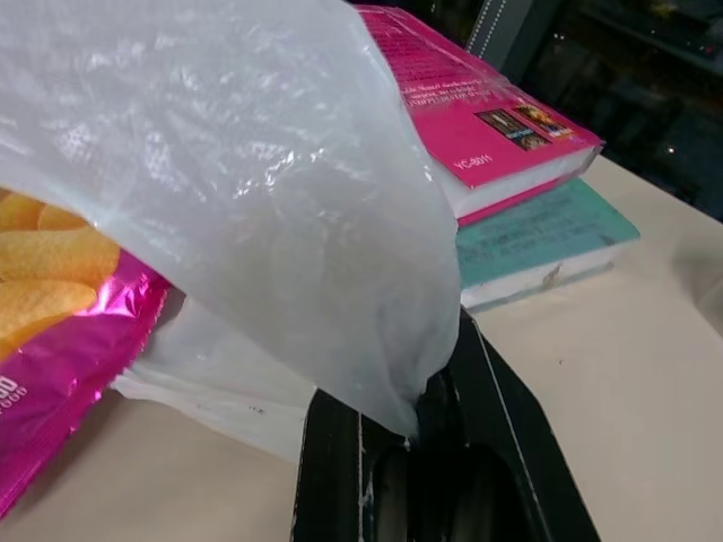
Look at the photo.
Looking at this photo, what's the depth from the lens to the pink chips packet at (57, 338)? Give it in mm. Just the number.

122

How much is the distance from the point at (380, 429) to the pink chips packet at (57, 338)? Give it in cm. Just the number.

10.6

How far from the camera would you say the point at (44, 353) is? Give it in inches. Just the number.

4.7

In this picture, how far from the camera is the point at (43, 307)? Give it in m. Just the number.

0.125

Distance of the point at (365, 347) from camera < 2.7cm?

no

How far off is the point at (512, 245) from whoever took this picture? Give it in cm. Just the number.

25.3

